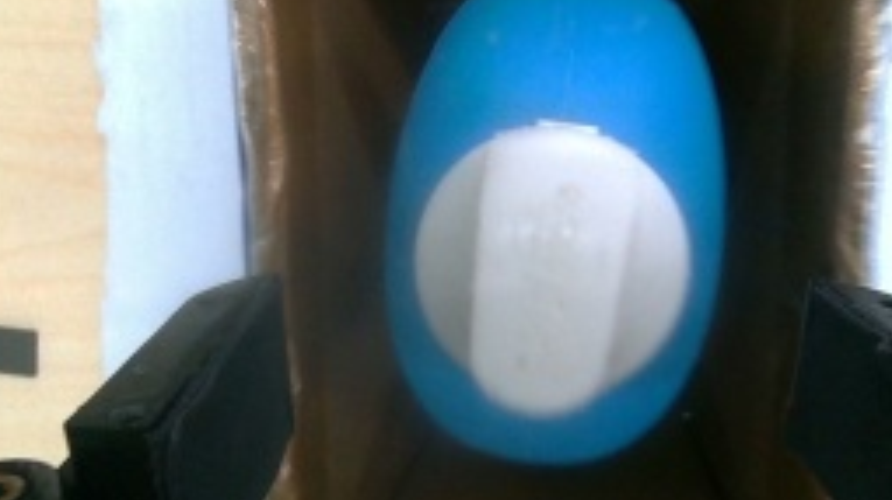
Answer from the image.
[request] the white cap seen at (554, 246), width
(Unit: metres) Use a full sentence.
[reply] The width of the white cap seen at (554, 246) is 0.035 metres.
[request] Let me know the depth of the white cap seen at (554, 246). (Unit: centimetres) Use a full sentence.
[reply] The white cap seen at (554, 246) lies at roughly 9.6 centimetres from the camera.
